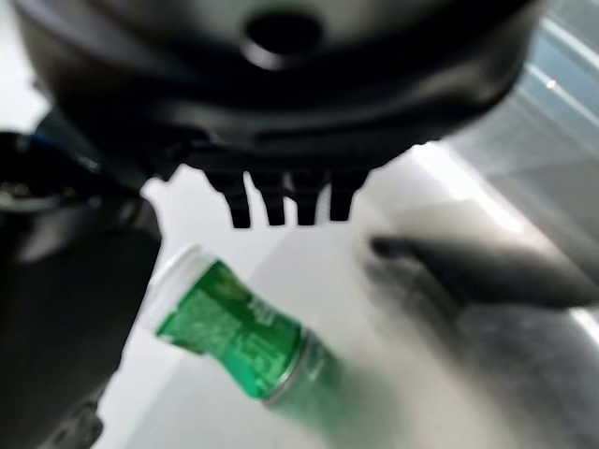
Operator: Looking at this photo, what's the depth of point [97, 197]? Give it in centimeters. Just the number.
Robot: 5.7
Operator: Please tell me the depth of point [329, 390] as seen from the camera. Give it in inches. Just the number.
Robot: 5.4
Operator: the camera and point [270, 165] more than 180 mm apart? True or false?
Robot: false
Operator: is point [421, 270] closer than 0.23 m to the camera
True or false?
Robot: true
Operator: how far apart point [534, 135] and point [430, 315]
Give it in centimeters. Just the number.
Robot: 10.3
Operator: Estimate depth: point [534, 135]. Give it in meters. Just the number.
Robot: 0.137
